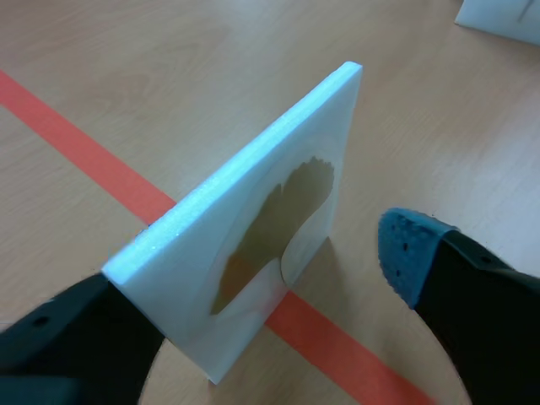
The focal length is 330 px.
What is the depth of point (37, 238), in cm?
18.0
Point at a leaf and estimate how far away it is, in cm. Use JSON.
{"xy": [283, 212], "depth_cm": 10.8}
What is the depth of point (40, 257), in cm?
17.4
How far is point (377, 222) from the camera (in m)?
0.182
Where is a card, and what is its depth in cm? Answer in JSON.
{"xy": [278, 161], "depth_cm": 8.7}
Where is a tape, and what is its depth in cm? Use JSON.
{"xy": [85, 152], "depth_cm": 21.4}
